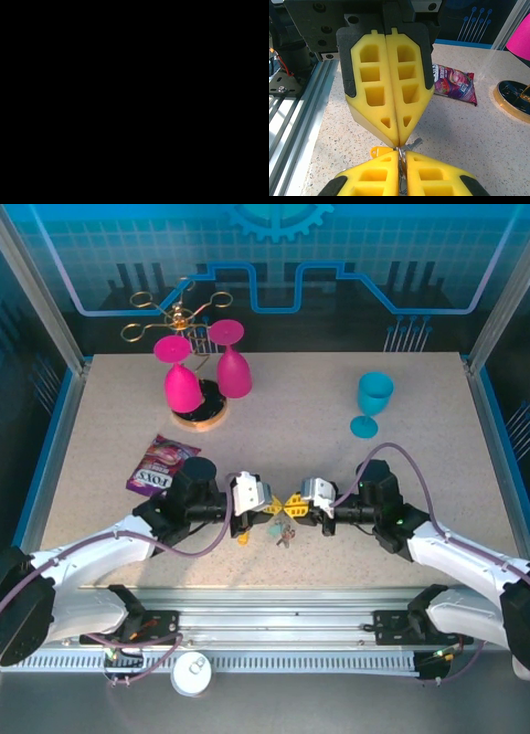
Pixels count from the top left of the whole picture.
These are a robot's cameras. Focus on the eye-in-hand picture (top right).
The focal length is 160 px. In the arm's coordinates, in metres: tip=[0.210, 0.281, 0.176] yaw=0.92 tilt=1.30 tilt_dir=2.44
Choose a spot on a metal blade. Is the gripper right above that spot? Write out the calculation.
Metal blade: at (415, 143)
Spot straight below the gripper: (402, 159)
Offset right in the picture ≈ 0.056 m
Offset up in the picture ≈ 0.120 m
Picture right, in the arm's axes = (cos(yaw), sin(yaw)) = (cos(0.92), sin(0.92)) = (0.606, 0.796)
Picture up, in the arm's axes = (-sin(yaw), cos(yaw)) = (-0.796, 0.606)
Move = offset right × picture right + offset up × picture up = 0.056 × (0.606, 0.796) + 0.120 × (-0.796, 0.606) = (-0.062, 0.117) m
New position = tip + move = (0.210, 0.281) + (-0.062, 0.117) = (0.148, 0.398) m
Distance to move = √((-0.062)² + 0.117²) = 0.132 m
Lined up (within 0.02 m)? 0.132 ≥ 0.02, so no
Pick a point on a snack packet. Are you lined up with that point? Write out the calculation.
Snack packet: at (454, 82)
Spot straight below the gripper: (402, 159)
Offset right in the picture ≈ 0.163 m
Offset up in the picture ≈ 0.290 m
Picture right, in the arm's axes = (cos(yaw), sin(yaw)) = (cos(0.92), sin(0.92)) = (0.606, 0.796)
Picture up, in the arm's axes = (-sin(yaw), cos(yaw)) = (-0.796, 0.606)
Move = offset right × picture right + offset up × picture up = 0.163 × (0.606, 0.796) + 0.290 × (-0.796, 0.606) = (-0.132, 0.305) m
New position = tip + move = (0.210, 0.281) + (-0.132, 0.305) = (0.078, 0.586) m
Distance to move = √((-0.132)² + 0.305²) = 0.332 m
Lined up (within 0.02 m)? 0.332 ≥ 0.02, so no
